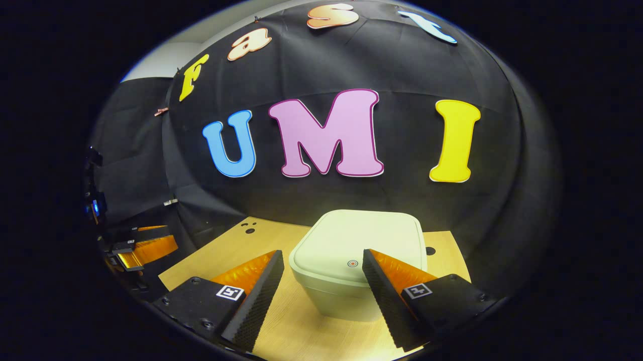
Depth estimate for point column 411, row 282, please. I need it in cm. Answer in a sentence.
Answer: In camera coordinates, point column 411, row 282 has a depth of 7.6 cm.
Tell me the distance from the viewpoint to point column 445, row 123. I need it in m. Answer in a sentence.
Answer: Relative to the camera, point column 445, row 123 sits at a depth of 0.309 m.
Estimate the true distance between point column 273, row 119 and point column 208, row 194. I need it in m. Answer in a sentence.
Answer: The distance from point column 273, row 119 to point column 208, row 194 is 0.706 m.
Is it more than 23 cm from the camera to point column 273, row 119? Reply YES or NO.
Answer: YES
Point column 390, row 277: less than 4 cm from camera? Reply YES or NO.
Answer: NO
